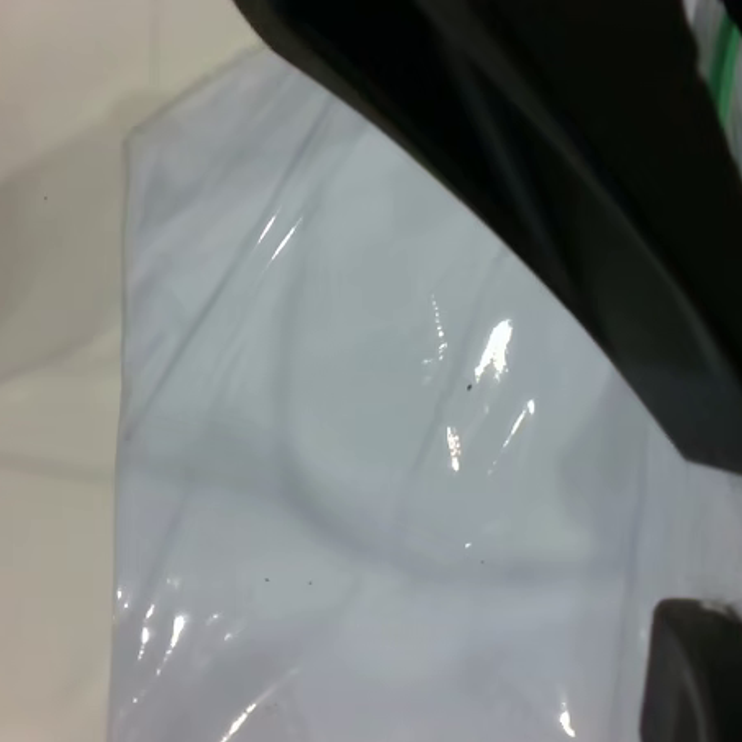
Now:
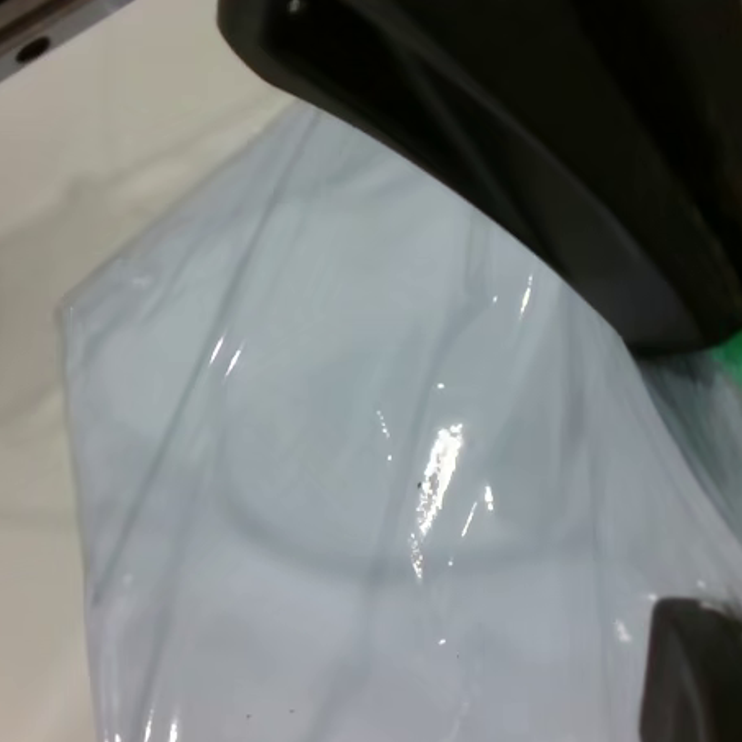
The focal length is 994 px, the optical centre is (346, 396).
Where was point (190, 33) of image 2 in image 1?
out of view
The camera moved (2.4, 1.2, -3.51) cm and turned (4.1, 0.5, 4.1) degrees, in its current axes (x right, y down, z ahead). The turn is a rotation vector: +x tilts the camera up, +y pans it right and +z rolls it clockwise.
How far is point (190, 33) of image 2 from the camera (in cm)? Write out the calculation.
Match in image 1: out of view, so can't triangulate
Depth ~ 41.8 cm
